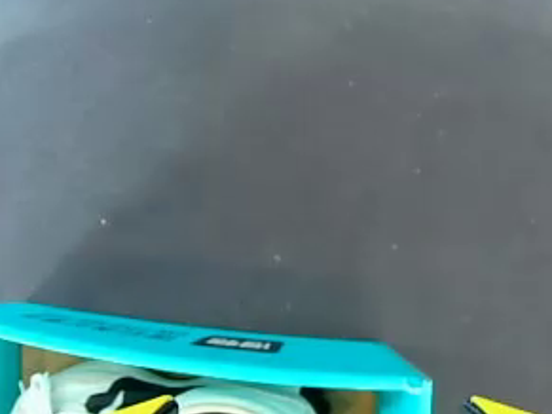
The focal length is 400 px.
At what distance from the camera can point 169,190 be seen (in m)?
0.358

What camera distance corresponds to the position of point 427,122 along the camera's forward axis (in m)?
0.346

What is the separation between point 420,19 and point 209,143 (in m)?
0.250

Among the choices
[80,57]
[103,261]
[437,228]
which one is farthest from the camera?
[80,57]

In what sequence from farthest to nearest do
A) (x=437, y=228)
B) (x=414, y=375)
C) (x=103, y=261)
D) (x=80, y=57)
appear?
(x=80, y=57) → (x=103, y=261) → (x=437, y=228) → (x=414, y=375)

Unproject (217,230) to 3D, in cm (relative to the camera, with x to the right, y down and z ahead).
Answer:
(-5.1, 2.0, 34.5)

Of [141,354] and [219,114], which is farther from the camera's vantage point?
[219,114]

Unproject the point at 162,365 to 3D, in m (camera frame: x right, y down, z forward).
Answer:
(-0.061, 0.080, 0.192)

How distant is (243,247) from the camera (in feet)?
1.114

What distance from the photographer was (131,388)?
10.66 inches

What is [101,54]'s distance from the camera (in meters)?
0.404

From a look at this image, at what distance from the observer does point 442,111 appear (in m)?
0.347

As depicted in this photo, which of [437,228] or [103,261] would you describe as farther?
[103,261]

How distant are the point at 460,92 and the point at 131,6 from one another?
0.377 meters

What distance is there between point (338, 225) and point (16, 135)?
38.1cm

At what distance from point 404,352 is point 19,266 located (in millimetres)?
392

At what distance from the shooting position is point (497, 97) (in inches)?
13.59

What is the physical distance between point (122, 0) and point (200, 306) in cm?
37.0

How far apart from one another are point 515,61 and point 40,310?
20.85 inches

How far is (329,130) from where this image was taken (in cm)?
35.4

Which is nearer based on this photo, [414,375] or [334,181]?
[414,375]

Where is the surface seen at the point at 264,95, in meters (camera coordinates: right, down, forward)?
(-0.012, -0.104, 0.368)

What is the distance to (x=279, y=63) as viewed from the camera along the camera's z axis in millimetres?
374
